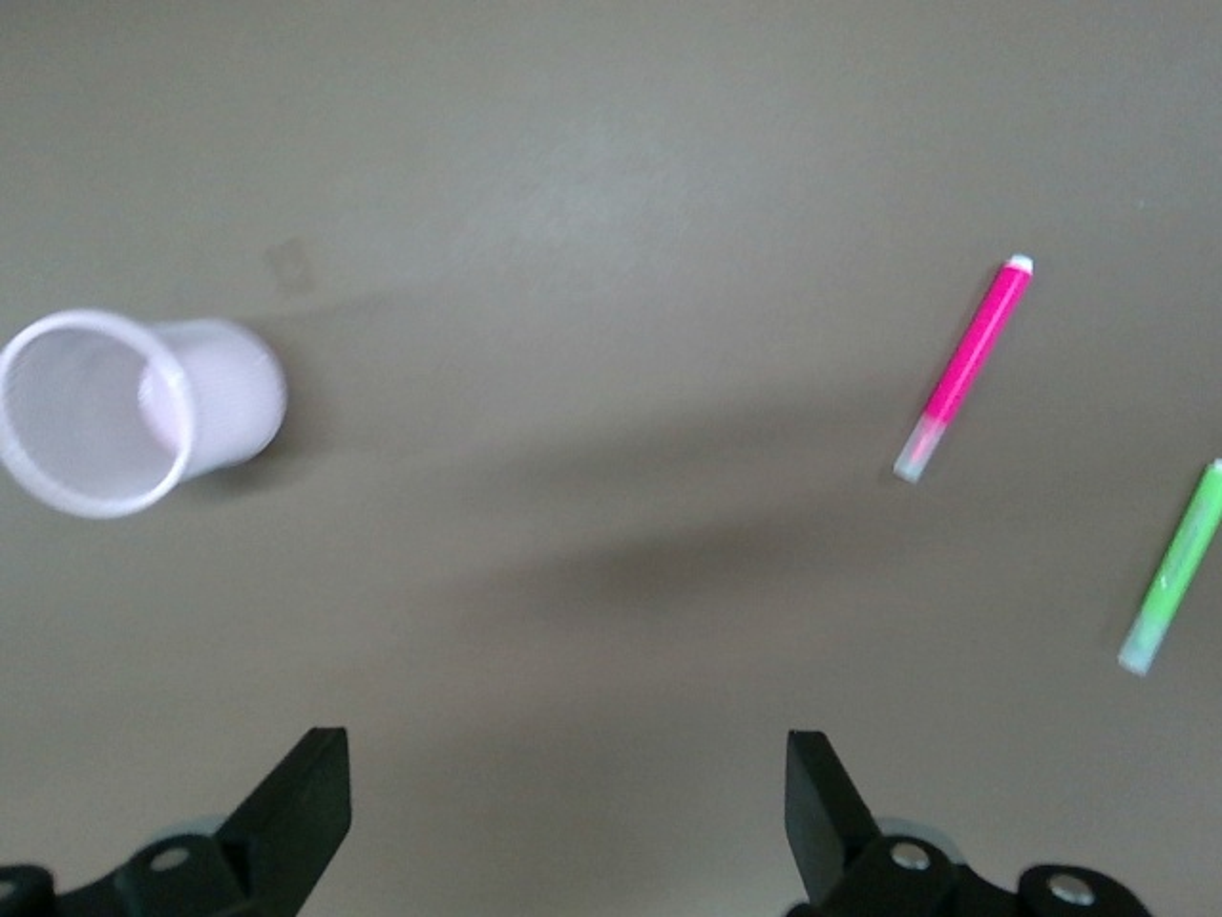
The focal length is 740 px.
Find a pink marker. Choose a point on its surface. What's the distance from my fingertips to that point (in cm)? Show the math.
Where the fingertips would meet: at (570, 746), depth ~ 16.4 cm
Pink marker: at (986, 325), depth ~ 40.0 cm
Forward = object depth - fingertip depth = 40.0 - 16.4 = 23.6 cm
Right of the fingertips ~ 21.1 cm
Down from the fingertips ~ -13.9 cm
Total distance = sqrt(forward**2 + right**2 + down**2) = sqrt(23.6**2 + 21.1**2 + (-13.9)**2) = 34.6 cm
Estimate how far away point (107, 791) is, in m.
0.478
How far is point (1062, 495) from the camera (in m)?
0.428
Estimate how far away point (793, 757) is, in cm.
14.3
